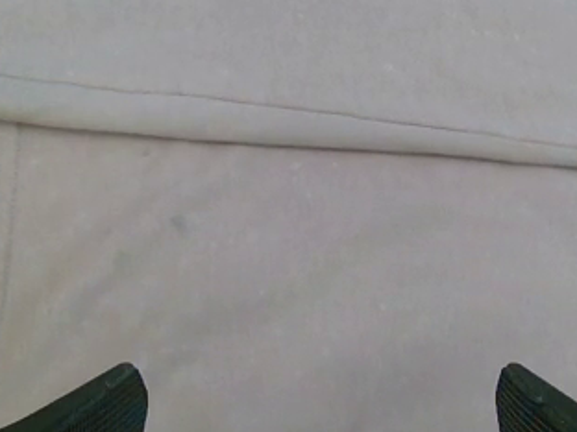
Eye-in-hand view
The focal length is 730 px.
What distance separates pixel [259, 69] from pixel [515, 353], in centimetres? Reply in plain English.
Roughly 14.5 centimetres.
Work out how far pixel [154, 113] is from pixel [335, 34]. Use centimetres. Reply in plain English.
They're about 7.5 centimetres apart.
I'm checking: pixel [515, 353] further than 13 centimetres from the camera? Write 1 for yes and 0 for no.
1
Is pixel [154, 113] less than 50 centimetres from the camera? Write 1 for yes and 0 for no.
1
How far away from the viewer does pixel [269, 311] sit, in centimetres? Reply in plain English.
The camera is 26.6 centimetres from pixel [269, 311].
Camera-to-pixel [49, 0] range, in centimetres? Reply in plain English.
The camera is 28.7 centimetres from pixel [49, 0].
